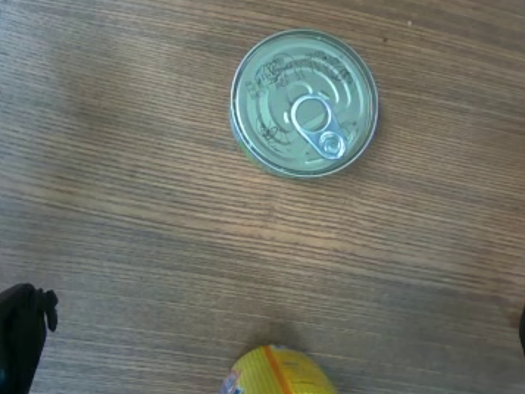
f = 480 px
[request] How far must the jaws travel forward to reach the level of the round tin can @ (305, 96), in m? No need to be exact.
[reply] 0.16 meters.
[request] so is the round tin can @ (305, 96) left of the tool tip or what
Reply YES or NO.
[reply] NO.
